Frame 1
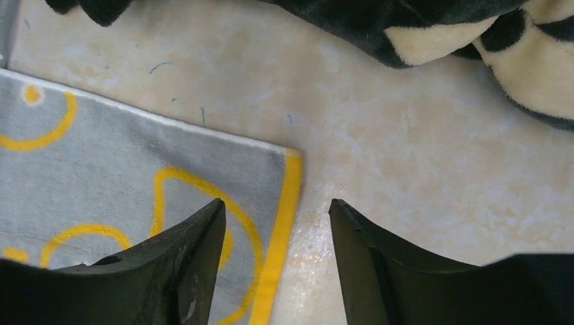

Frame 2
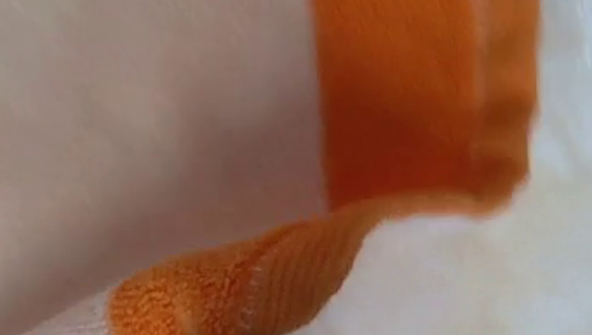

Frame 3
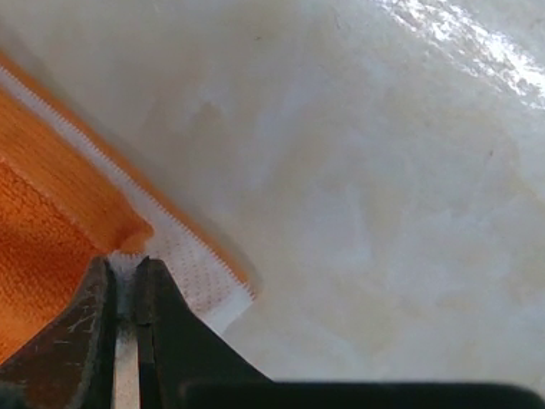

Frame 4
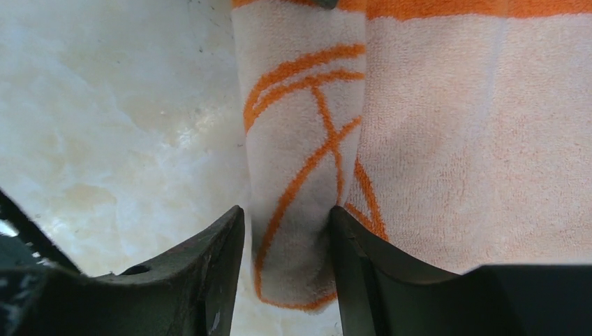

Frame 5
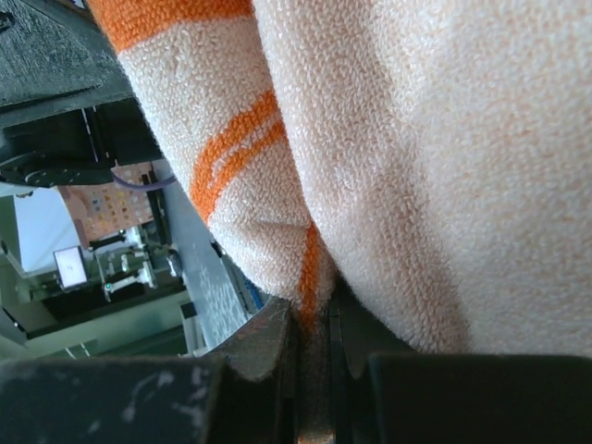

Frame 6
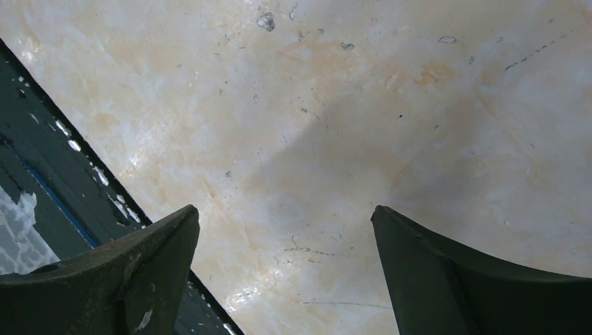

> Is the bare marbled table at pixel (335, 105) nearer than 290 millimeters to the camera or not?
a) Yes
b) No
a) Yes
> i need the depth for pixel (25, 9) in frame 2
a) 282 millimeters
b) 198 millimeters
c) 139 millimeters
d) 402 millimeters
b) 198 millimeters
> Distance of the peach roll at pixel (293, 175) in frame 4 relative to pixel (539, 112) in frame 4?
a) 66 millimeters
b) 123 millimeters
b) 123 millimeters
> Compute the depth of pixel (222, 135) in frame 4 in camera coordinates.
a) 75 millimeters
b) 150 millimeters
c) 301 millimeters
b) 150 millimeters
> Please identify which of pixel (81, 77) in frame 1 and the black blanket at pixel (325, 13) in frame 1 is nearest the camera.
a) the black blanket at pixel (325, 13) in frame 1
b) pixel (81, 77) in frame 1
a) the black blanket at pixel (325, 13) in frame 1
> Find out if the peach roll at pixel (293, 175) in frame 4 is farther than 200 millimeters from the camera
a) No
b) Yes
a) No
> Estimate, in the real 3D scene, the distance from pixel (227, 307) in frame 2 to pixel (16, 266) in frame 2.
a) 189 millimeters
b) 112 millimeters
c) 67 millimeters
b) 112 millimeters
